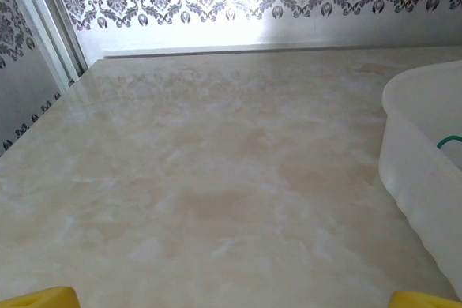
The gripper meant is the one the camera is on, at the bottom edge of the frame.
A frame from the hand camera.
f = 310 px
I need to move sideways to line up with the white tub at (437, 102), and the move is 138 mm right.
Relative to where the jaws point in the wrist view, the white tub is 35 mm up.
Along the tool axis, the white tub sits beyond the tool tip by 145 mm.
